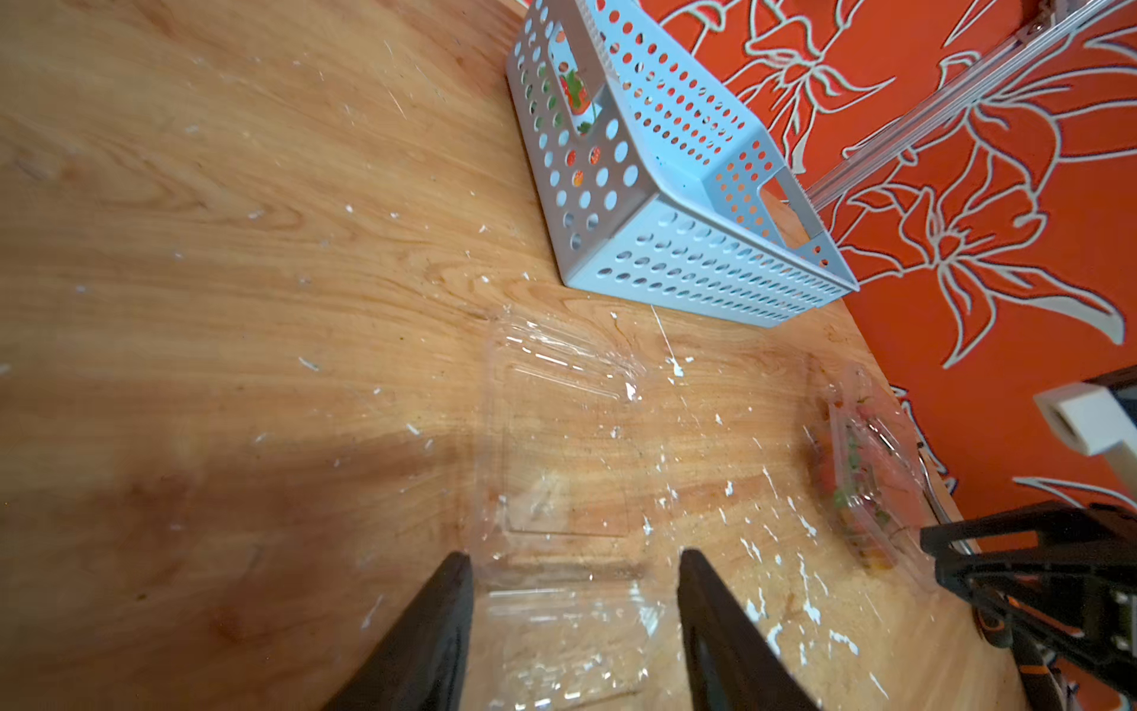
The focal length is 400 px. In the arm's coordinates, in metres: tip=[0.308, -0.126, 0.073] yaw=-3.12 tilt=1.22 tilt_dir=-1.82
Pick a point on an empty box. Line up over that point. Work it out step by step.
Empty box: pixel (553, 480)
Spot straight below the gripper: (473, 598)
Offset right in the image ≈ 0.029 m
Offset up in the image ≈ 0.043 m
Image right, in the arm's axes = (cos(yaw), sin(yaw)) = (cos(-3.12), sin(-3.12)) = (-1.000, -0.022)
Image up, in the arm's axes = (-sin(yaw), cos(yaw)) = (0.022, -1.000)
Move = offset right × image right + offset up × image up = 0.029 × (-1.000, -0.022) + 0.043 × (0.022, -1.000) = (-0.028, -0.044) m
Goal = tip + move = (0.308, -0.126) + (-0.028, -0.044) = (0.280, -0.170) m
Distance to move = √((-0.028)² + (-0.044)²) = 0.052 m
Lined up already (within 0.02 m)? 0.052 ≥ 0.02, so no
